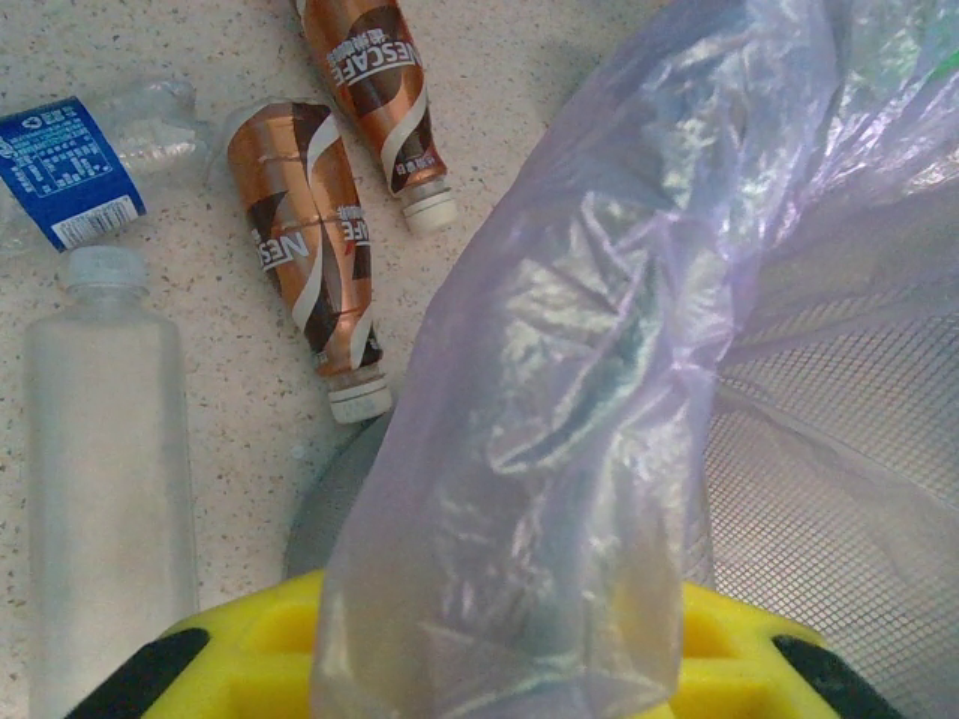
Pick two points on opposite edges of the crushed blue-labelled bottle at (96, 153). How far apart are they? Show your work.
Physical span ≈ 5.4 cm
Edges: (84, 101), (115, 229)
Apparent span = √((115 − 84)² + (229 − 101)²) = 132 px
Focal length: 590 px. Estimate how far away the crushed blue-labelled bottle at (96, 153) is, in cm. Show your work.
Distance = focal length × physical span ÷ apparent span = 590 × 5.4 ÷ 132 = 24.1 cm
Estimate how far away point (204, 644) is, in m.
0.060
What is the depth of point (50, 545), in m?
0.259
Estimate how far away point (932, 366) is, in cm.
20.6
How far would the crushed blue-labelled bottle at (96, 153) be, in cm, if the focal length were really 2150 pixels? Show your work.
Distance = focal length × physical span ÷ apparent span = 2150 × 5.4 ÷ 132 = 88.0 cm
